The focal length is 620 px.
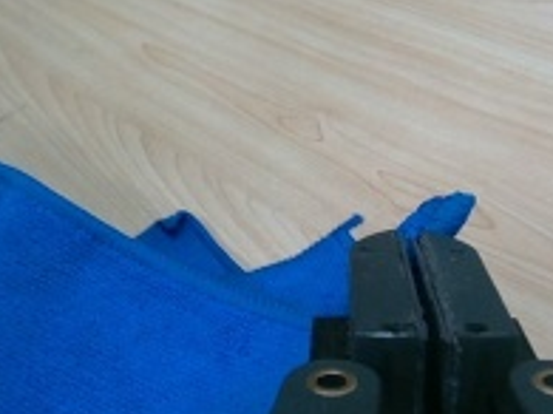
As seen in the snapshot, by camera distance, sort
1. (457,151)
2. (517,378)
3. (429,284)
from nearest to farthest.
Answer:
1. (517,378)
2. (429,284)
3. (457,151)

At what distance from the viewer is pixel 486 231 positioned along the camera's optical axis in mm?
254

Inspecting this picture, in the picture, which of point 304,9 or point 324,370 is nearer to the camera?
point 324,370

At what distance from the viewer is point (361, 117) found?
320 mm

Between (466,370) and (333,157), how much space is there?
235mm

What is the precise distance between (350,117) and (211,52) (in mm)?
111

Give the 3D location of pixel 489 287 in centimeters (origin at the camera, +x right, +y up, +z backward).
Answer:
(3.0, -1.2, -8.5)

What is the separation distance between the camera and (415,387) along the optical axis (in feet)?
0.247

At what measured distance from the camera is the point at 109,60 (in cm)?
40.0

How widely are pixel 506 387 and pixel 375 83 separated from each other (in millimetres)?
286

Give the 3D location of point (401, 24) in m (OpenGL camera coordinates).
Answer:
(0.077, 0.111, -0.374)

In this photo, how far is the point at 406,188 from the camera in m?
0.280

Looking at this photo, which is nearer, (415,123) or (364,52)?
(415,123)

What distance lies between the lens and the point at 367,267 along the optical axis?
0.094 metres

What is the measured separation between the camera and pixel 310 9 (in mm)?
403

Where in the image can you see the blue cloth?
(52, 372)

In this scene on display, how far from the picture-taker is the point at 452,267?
0.091 m

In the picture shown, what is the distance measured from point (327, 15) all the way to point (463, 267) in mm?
330
